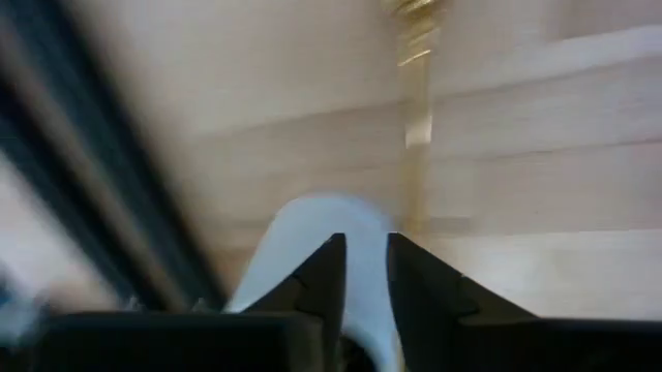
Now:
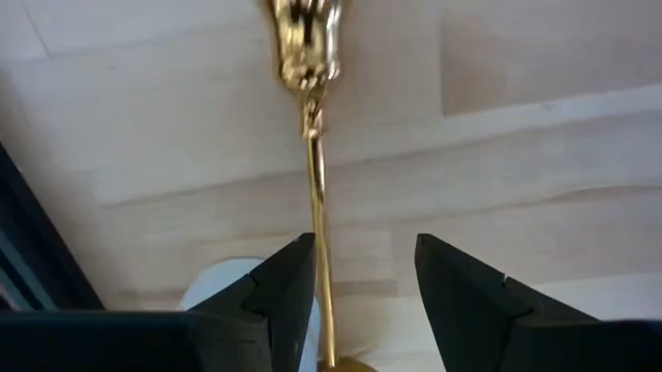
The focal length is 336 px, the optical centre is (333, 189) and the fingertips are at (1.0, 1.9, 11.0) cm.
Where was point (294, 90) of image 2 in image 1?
[395, 16]
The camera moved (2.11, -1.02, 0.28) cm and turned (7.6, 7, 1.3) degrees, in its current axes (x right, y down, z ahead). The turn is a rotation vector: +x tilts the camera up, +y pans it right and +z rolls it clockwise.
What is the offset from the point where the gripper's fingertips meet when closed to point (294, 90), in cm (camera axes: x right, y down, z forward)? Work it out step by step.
In image 1: (395, 16)
Lens distortion: small
With the camera's turn undone = (395, 16) rotated by (-7.6, -7, -1.3) degrees = (348, 70)
Shift in x = 348 - 294 = 54 px
Pixels from centre = 348 - 333 = 15 px
Depth = (focal length · move right - pixels from centre · move ahead) / shift = (336 · 2.11 - 15 · 0.28) / 54 = (708.96 - 4.2) / 54 = 704.76 / 54 = 13.1 cm
Right of the camera = (x - centre x) · depth / focal length = (294 - 333) · 13.1 / 336 = -1.5 cm
Down from the camera = (y - centre y) · depth / focal length = (90 - 189) · 13.1 / 336 = -3.9 cm
Offset = (right, down, depth) - fingertips = (-1.5, -3.9, 13.1) - (1.0, 1.9, 11.0) = (-2.5, -5.8, 2.1) cm
Would the fingertips close on that exact spot? no
